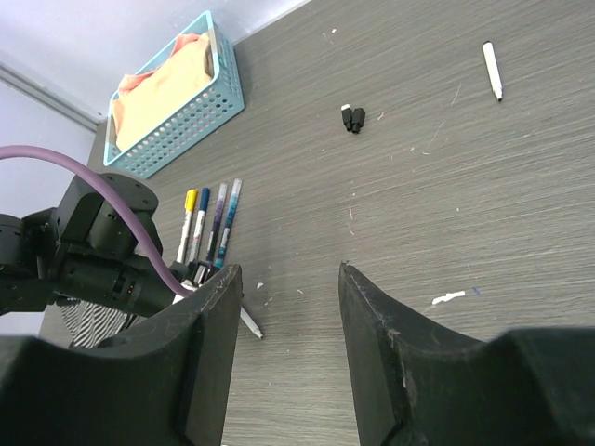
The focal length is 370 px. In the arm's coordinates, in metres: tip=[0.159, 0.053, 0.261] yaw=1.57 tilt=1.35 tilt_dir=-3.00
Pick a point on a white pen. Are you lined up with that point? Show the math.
White pen: at (488, 48)
Where the gripper would land if it went straight down: (433, 341)
Offset right in the image ≈ 0.115 m
Offset up in the image ≈ 0.311 m
Image right, in the arm's axes = (cos(yaw), sin(yaw)) = (cos(1.57), sin(1.57)) = (0.001, 1.000)
Image up, in the arm's axes = (-sin(yaw), cos(yaw)) = (-1.000, 0.001)
Move = offset right * image right + offset up * image up = 0.115 * (0.001, 1.000) + 0.311 * (-1.000, 0.001) = (-0.311, 0.115) m
Target = tip + move = (0.159, 0.053) + (-0.311, 0.115) = (-0.152, 0.168) m
Length of the move = sqrt((-0.311)^2 + 0.115^2) = 0.332 m
Lined up (within 0.02 m)? 0.332 >= 0.02, so no
